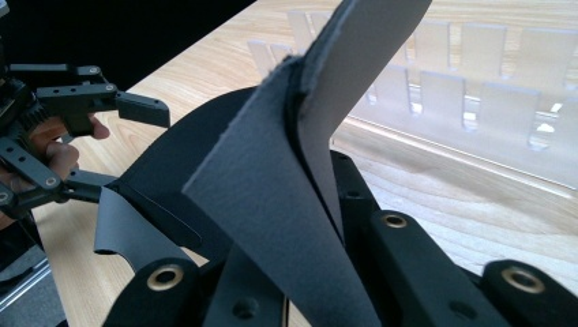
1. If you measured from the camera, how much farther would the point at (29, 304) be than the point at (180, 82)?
By about 82.0 cm.
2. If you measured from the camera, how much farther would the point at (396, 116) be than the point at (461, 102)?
By about 5.0 cm.
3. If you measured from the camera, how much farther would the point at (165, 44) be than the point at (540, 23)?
By about 44.1 cm.
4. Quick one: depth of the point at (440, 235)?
About 19.1 cm from the camera.
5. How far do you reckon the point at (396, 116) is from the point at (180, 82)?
About 34.0 cm.
